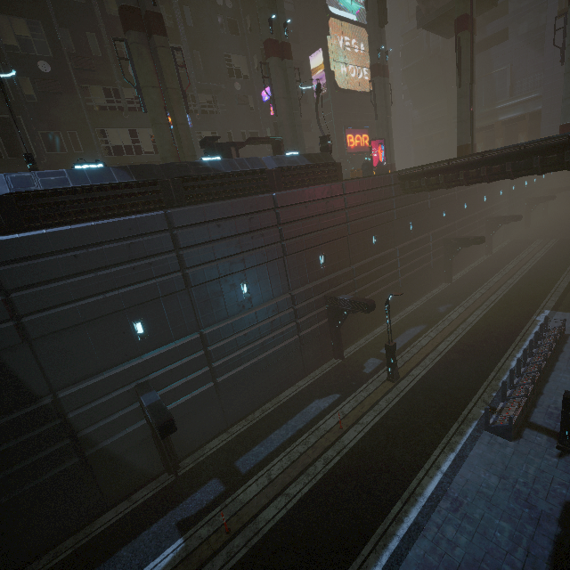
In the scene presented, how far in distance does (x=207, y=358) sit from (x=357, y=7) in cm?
4147

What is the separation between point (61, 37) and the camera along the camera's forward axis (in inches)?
701

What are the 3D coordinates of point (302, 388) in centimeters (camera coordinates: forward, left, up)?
(1803, -110, -656)

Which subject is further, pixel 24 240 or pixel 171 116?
pixel 171 116

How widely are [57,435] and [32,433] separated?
791 millimetres

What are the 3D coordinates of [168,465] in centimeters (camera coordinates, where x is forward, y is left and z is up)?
(1349, 550, -854)

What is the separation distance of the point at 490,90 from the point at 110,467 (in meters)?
55.1

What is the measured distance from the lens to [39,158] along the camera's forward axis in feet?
55.5

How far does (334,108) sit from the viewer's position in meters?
32.2

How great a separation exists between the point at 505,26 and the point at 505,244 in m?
27.2

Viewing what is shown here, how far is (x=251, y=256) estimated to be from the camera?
1549 centimetres

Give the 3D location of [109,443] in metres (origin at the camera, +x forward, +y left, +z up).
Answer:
(12.09, 7.46, -6.74)

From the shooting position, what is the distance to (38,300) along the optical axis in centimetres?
1020

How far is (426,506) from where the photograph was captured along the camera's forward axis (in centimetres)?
1030

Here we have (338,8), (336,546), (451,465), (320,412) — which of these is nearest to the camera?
(336,546)

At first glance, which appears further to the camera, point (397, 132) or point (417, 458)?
point (397, 132)

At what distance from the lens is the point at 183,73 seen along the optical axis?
22.9 metres

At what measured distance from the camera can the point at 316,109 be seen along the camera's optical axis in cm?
2050

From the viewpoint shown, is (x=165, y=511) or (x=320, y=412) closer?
(x=165, y=511)

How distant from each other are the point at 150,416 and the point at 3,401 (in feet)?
16.5

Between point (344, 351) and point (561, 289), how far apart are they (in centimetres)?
2016

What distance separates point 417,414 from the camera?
47.2 ft

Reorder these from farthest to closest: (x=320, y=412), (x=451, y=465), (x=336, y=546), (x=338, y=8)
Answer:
(x=338, y=8), (x=320, y=412), (x=451, y=465), (x=336, y=546)
